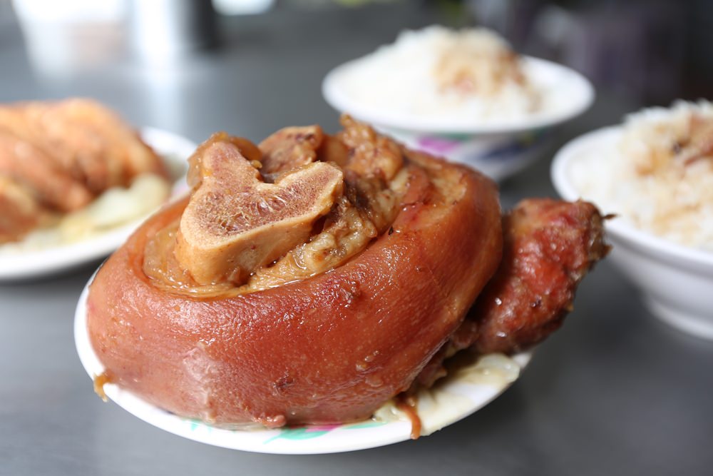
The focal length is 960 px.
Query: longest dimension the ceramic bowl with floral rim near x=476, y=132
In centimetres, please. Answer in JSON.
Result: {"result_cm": 11.3}
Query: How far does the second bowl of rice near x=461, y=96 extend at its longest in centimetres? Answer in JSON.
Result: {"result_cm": 12.3}
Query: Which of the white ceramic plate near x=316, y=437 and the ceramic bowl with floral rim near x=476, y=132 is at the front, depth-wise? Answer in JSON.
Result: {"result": "white ceramic plate"}
